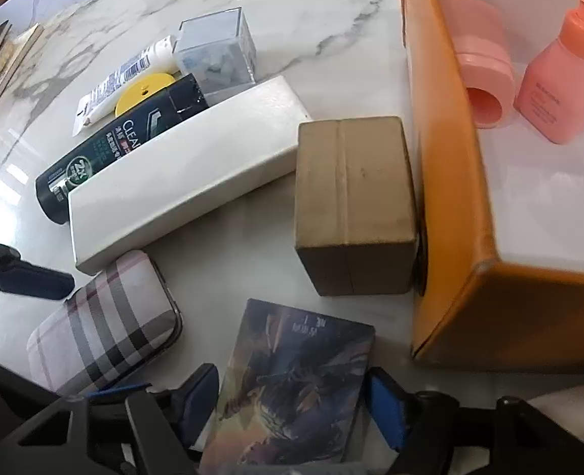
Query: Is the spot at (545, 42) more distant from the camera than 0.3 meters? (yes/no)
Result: No.
